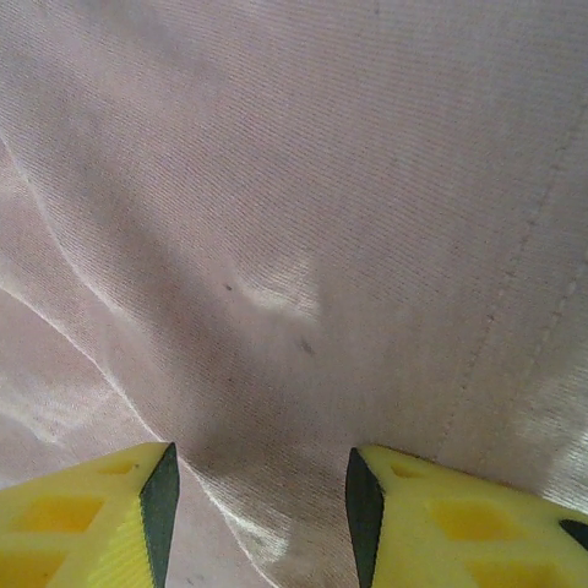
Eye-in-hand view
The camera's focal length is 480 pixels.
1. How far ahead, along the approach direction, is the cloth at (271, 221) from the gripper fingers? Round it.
2 cm.
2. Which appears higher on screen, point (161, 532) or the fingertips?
The fingertips.
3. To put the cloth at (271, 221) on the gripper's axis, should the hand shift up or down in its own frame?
Up.
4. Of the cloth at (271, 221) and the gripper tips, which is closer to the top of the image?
The cloth at (271, 221).
